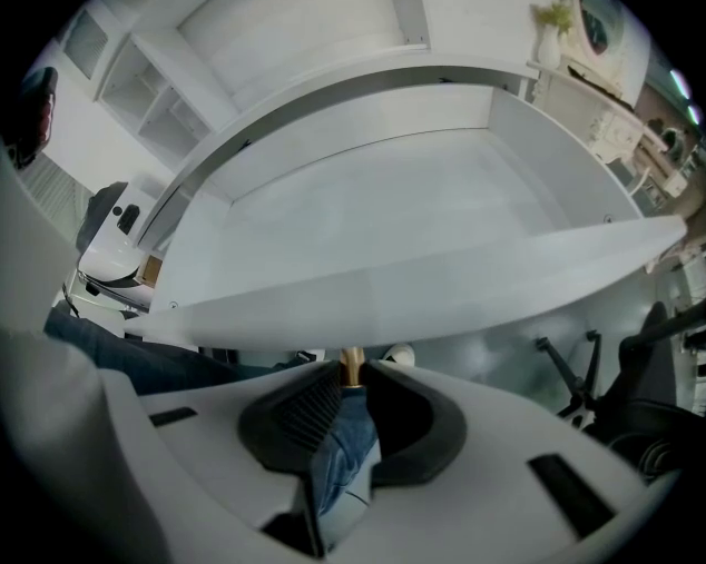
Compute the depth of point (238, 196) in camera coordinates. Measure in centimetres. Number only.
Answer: 29.4
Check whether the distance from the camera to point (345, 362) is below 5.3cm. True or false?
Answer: False
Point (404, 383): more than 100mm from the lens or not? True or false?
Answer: False
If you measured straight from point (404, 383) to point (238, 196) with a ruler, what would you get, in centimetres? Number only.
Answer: 41.8
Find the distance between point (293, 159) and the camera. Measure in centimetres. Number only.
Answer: 24.1
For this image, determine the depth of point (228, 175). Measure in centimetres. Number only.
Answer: 24.7
